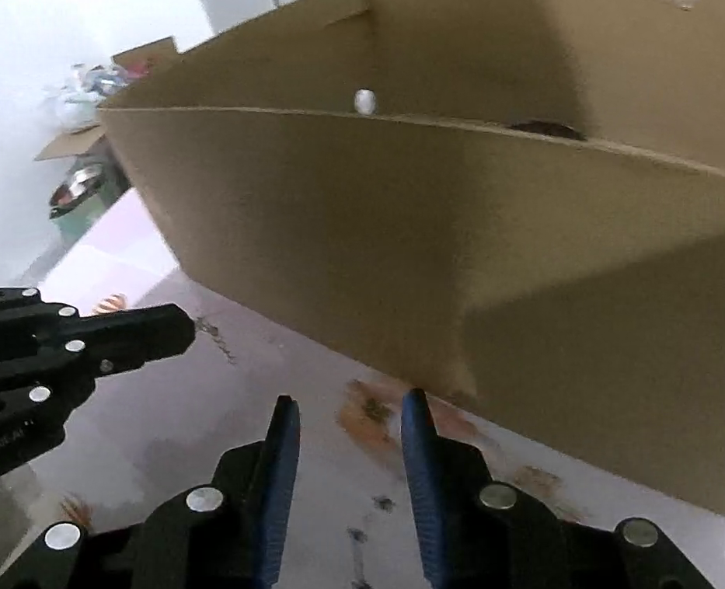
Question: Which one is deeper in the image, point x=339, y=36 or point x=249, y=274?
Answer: Of point x=249, y=274 and point x=339, y=36, the one farther from the camera is point x=339, y=36.

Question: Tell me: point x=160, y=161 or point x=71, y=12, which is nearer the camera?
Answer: Comparing how far point x=160, y=161 and point x=71, y=12 are from the camera, the nearer is point x=160, y=161.

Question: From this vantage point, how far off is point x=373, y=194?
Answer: Point x=373, y=194 is at a depth of 11.4 cm.

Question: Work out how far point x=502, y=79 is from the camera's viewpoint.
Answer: Point x=502, y=79 appears at a camera distance of 28.2 cm.

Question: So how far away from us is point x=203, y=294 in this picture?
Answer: Point x=203, y=294 lies at roughly 24.6 cm from the camera.

